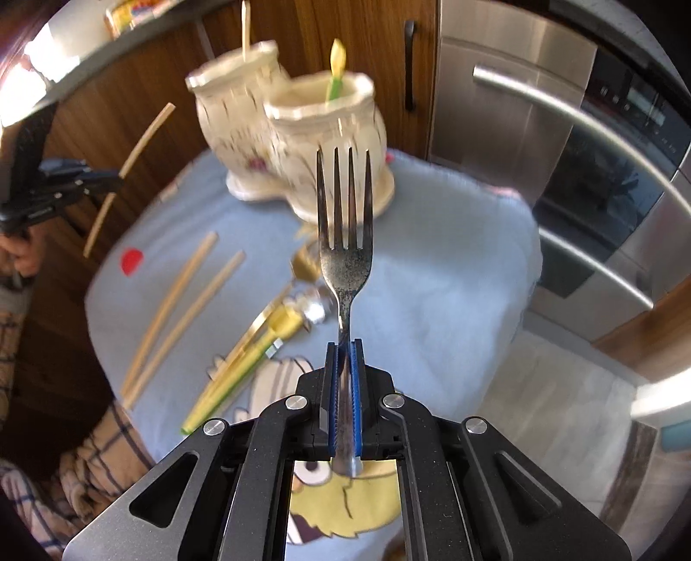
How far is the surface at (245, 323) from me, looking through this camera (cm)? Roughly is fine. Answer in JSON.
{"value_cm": 20}
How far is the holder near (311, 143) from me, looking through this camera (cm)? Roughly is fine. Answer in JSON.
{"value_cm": 15}
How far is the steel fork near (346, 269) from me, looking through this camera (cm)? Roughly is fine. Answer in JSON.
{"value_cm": 13}
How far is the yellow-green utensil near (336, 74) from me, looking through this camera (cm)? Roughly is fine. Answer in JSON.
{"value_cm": 16}
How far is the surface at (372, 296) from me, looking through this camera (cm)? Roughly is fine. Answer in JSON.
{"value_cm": 20}
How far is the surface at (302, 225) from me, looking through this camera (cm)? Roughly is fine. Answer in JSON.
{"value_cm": 24}
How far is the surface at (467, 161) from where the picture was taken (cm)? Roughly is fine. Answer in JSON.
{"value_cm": 37}
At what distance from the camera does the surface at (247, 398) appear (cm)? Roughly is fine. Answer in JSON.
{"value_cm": 17}
